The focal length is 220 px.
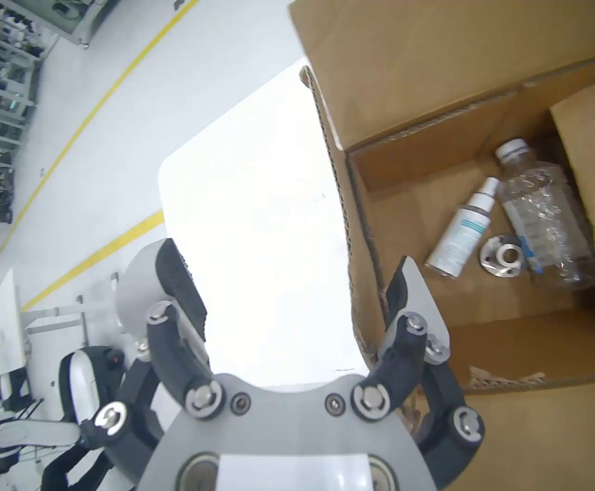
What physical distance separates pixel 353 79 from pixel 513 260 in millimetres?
299

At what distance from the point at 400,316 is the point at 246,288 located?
15.70 inches

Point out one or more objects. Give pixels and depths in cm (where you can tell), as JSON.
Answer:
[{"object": "white spray bottle", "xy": [461, 233], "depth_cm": 27.4}, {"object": "clear plastic bottle", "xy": [535, 219]}, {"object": "small metal flange", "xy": [503, 256], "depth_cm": 27.7}]

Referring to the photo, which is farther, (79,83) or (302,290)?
(79,83)

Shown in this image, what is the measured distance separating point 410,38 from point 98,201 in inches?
97.37

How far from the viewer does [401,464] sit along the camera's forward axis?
0.049 meters

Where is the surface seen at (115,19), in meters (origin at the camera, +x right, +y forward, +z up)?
(-1.768, 1.953, 2.303)

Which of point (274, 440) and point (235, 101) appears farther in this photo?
point (235, 101)

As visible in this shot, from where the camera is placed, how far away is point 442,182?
31.0 centimetres

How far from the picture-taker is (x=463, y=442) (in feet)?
0.189

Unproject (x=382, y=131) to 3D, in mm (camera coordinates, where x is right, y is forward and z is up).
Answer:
(86, 203, 109)

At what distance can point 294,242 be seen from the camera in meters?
0.415

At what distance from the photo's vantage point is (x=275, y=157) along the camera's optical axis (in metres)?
0.437

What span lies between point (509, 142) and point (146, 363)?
394 mm

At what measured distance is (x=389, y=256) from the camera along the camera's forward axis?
34.6 centimetres

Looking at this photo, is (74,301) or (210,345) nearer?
(210,345)

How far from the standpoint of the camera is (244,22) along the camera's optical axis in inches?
49.71

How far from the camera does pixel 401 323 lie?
0.270 ft
